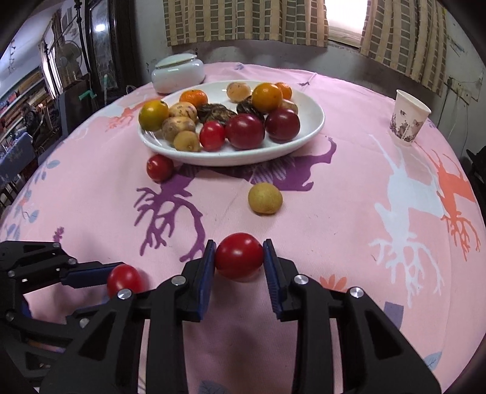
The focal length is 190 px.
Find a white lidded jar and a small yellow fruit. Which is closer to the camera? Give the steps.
White lidded jar: pixel (178, 74), depth ≈ 33.9 cm
Small yellow fruit: pixel (265, 198), depth ≈ 14.3 cm
Comparison: 14.3 < 33.9
Closer to the camera: small yellow fruit
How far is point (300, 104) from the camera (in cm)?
25.3
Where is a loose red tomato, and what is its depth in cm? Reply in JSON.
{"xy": [159, 167], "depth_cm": 17.7}
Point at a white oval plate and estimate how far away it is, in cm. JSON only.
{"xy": [230, 159], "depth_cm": 15.7}
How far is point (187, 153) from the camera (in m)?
0.154
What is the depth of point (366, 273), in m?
0.114
